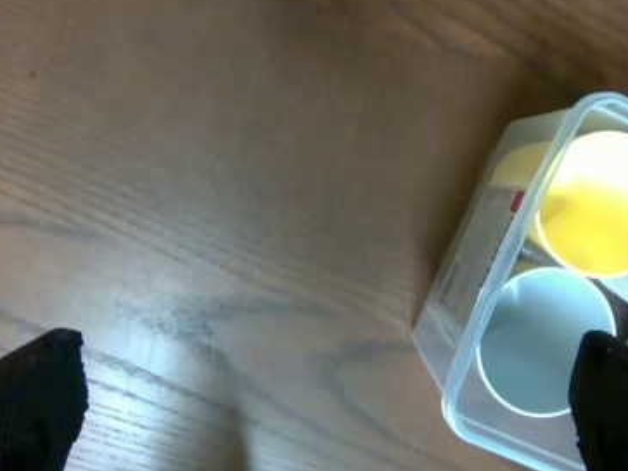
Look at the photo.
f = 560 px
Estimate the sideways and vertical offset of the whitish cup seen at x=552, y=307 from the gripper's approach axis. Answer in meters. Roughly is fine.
Move the gripper 0.13 meters to the right and 0.13 meters down.
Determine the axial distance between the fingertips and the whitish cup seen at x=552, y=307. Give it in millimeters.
About 169 millimeters, forward only.
